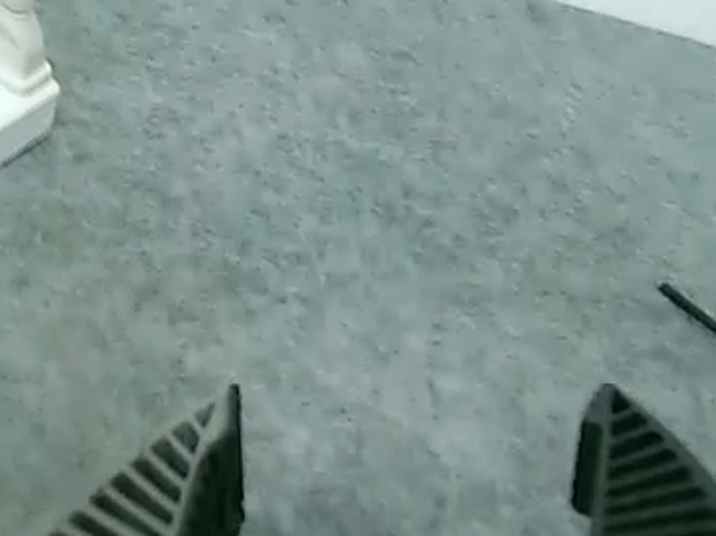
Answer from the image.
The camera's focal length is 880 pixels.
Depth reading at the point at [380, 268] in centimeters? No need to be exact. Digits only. 30
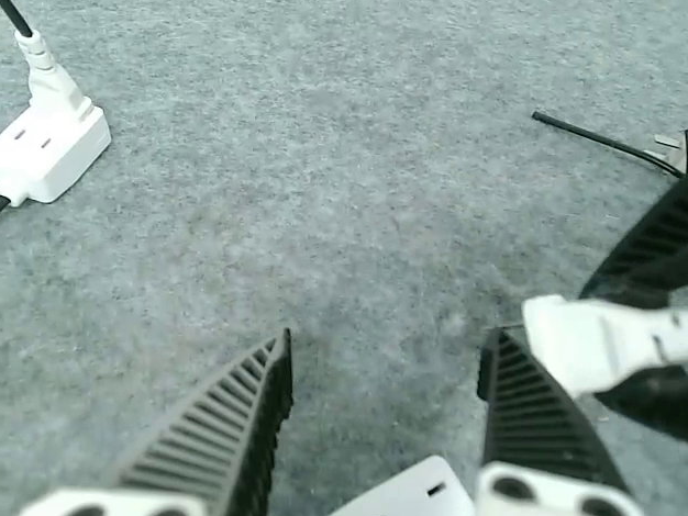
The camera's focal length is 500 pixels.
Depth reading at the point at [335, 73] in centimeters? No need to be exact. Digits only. 32
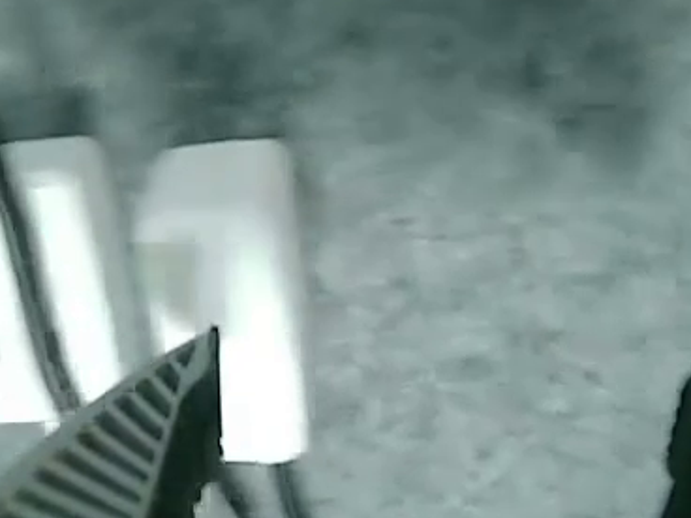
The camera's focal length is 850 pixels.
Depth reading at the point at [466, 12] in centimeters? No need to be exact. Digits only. 14
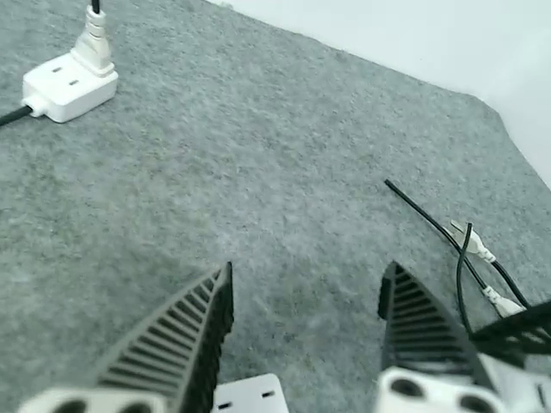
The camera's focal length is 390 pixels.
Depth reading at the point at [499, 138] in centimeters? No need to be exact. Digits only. 63
